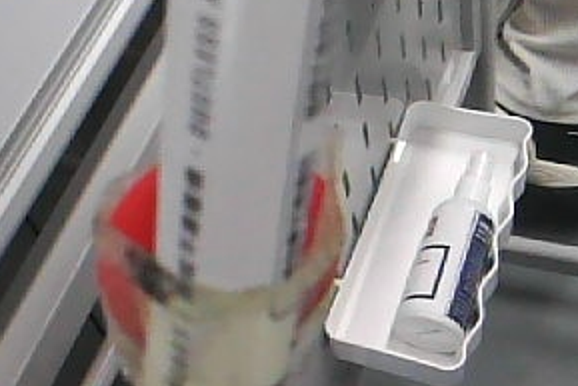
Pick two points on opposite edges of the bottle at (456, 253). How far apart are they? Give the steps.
Actual size ≈ 4.4 cm
Edge pixels: (422, 243), (493, 264)
Size in the image = √((493 - 422)² + (264 - 243)²) = 74 px
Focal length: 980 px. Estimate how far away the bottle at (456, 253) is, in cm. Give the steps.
Depth = focal length × actual size / size in the image = 980 × 4.4 / 74 = 58.3 cm
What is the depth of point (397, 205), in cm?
66.2
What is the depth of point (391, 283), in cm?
62.4
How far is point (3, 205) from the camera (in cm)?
26.5
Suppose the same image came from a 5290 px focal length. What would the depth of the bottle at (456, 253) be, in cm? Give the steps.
Depth = focal length × actual size / size in the image = 5290 × 4.4 / 74 = 314.5 cm
